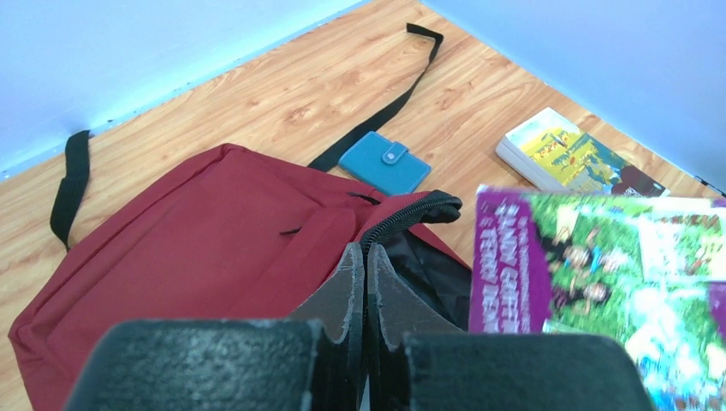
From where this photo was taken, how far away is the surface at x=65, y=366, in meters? 0.313 m
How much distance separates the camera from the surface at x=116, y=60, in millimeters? 498 mm
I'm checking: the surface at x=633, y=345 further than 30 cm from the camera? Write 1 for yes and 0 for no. 0
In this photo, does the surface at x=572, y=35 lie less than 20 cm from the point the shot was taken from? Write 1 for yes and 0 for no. 0
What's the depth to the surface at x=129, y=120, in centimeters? 53.9 cm
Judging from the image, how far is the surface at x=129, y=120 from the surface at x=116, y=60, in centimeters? 8.3 cm
